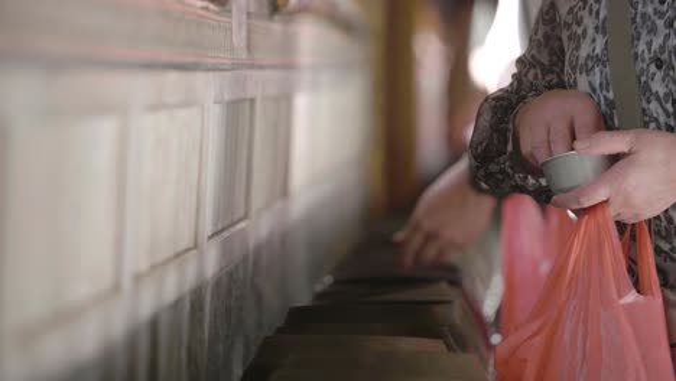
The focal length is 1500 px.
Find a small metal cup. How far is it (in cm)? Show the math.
Pixel: (572, 171)
Edge pixels: (545, 176), (610, 162)
Span in pixels = √((610 - 545)² + (176 - 162)²) = 66 px
Actual span ≈ 7.0 cm
Distance from the camera = focal length · actual span / span in pixels = 1500 · 7.0 / 66 = 159.1 cm
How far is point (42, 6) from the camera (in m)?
1.12
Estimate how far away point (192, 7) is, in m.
1.49
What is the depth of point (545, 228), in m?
2.36
